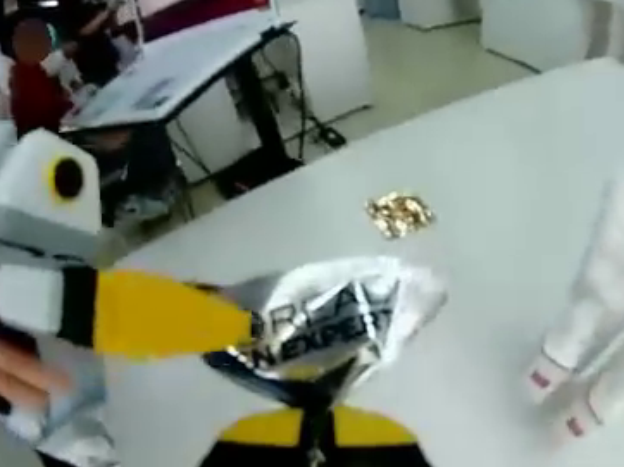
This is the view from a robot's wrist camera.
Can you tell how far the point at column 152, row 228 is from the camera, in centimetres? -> 180.9 centimetres
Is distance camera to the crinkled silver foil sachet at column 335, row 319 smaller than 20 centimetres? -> Yes
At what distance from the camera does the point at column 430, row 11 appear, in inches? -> 123.1 inches
